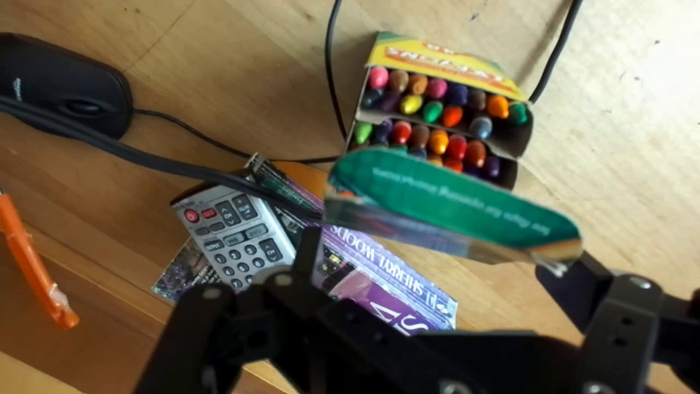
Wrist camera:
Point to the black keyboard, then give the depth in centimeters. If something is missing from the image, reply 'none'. none
